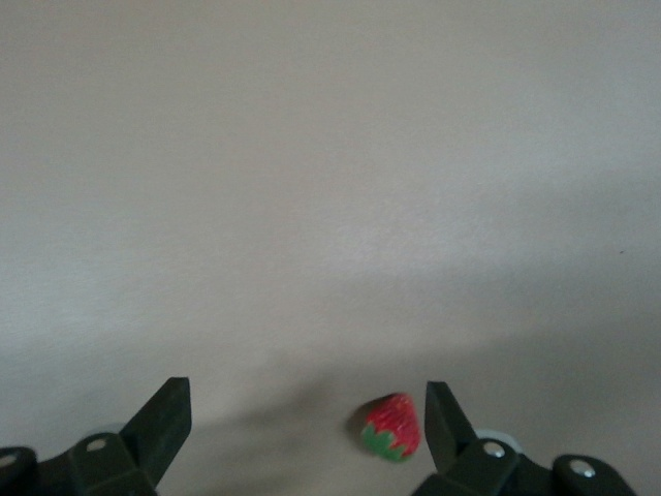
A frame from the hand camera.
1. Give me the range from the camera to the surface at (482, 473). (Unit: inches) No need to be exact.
approx. 4 inches
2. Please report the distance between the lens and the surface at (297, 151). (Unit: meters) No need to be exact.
approx. 0.25 meters
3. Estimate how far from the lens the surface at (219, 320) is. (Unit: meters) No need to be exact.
approx. 0.23 meters
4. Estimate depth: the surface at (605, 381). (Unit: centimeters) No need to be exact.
approx. 26 centimeters
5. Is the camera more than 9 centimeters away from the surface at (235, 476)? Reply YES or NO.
YES
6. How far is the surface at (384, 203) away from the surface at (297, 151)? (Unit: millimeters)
approx. 62 millimeters
